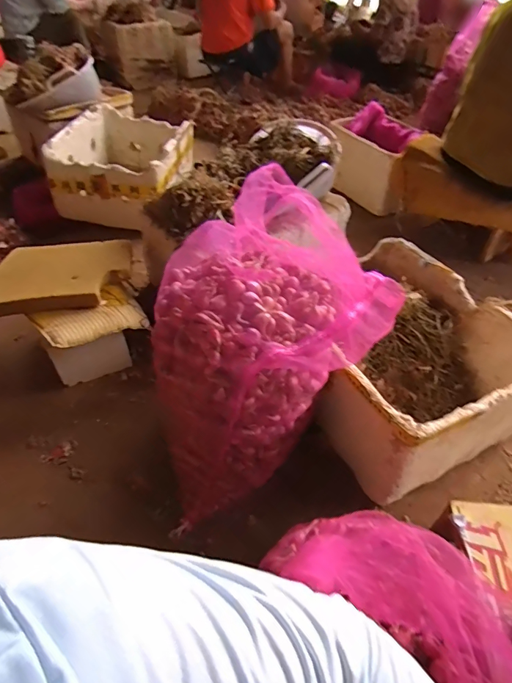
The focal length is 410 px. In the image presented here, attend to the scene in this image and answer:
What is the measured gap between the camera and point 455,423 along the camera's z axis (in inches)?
28.98

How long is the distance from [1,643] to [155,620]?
0.171 feet

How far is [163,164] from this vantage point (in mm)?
1569

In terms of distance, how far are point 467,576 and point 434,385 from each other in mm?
458

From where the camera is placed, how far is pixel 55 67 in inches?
68.17

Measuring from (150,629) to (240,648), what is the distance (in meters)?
0.064

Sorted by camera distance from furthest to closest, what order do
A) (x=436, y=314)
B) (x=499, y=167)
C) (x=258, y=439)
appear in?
(x=499, y=167) > (x=436, y=314) > (x=258, y=439)

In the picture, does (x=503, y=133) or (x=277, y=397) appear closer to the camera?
(x=277, y=397)

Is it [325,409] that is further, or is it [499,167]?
[499,167]

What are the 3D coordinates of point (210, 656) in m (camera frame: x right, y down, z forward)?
(-0.019, 0.132, 0.174)

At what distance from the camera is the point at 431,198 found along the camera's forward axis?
60.33 inches

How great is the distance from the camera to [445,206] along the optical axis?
1509 millimetres

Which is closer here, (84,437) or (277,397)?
(277,397)

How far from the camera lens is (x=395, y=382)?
3.339 feet

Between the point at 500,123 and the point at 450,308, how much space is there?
71.1cm

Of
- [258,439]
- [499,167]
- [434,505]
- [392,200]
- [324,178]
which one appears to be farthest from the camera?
[392,200]

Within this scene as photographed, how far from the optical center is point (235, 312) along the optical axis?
698mm

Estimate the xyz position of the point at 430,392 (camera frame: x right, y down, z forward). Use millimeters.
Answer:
(426, 125, 1014)

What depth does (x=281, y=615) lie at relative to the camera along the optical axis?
0.228 m

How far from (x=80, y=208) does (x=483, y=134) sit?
4.810ft

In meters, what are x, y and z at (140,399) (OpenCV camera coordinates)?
(-0.309, 0.154, 1.109)

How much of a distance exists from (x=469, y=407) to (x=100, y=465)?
83.3 centimetres

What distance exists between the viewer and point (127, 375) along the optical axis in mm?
1170
